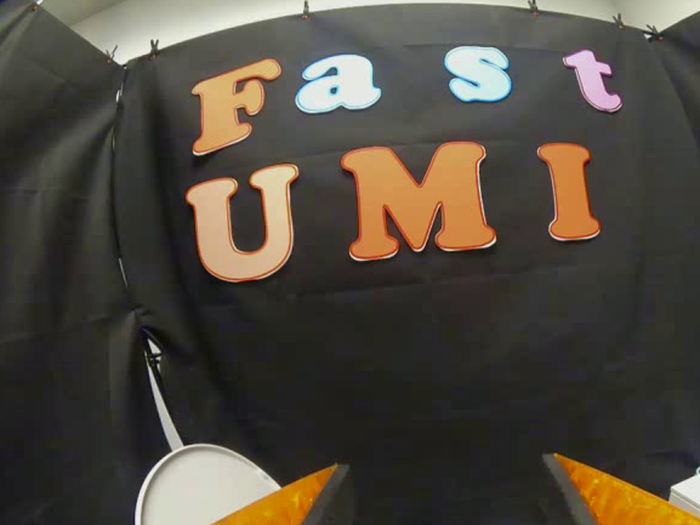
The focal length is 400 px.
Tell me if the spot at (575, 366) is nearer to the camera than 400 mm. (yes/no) No.
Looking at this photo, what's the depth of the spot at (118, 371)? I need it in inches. 40.5 in.
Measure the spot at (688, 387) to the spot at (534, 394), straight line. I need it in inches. 22.9 in.
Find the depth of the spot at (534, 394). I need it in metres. 0.999 m.
